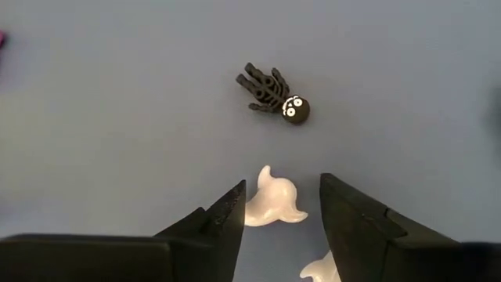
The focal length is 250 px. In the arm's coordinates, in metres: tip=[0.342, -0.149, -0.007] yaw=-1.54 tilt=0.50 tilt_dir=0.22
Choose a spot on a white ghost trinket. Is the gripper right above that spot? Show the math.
White ghost trinket: at (271, 199)
Going straight down, the gripper lands at: (276, 187)
Offset right in the picture ≈ -0.002 m
Offset up in the picture ≈ -0.005 m
Picture right, in the arm's axes = (cos(yaw), sin(yaw)) = (cos(-1.54), sin(-1.54)) = (0.031, -1.000)
Picture up, in the arm's axes = (-sin(yaw), cos(yaw)) = (1.000, 0.031)
Move = offset right * picture right + offset up * picture up = -0.002 * (0.031, -1.000) + (-0.005) * (1.000, 0.031) = (-0.005, 0.002) m
Target = tip + move = (0.342, -0.149) + (-0.005, 0.002) = (0.337, -0.147) m
Distance to move = sqrt((-0.005)^2 + 0.002^2) = 0.005 m
Lined up (within 0.02 m)? 0.005 < 0.02, so yes
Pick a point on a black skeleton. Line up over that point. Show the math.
Black skeleton: at (272, 92)
Going straight down, the gripper lands at: (276, 187)
Offset right in the picture ≈ -0.001 m
Offset up in the picture ≈ 0.039 m
Picture right, in the arm's axes = (cos(yaw), sin(yaw)) = (cos(-1.54), sin(-1.54)) = (0.031, -1.000)
Picture up, in the arm's axes = (-sin(yaw), cos(yaw)) = (1.000, 0.031)
Move = offset right * picture right + offset up * picture up = -0.001 * (0.031, -1.000) + 0.039 * (1.000, 0.031) = (0.039, 0.002) m
Target = tip + move = (0.342, -0.149) + (0.039, 0.002) = (0.381, -0.147) m
Distance to move = sqrt(0.039^2 + 0.002^2) = 0.039 m
Lined up before moving (within 0.02 m)? 0.039 >= 0.02, so no
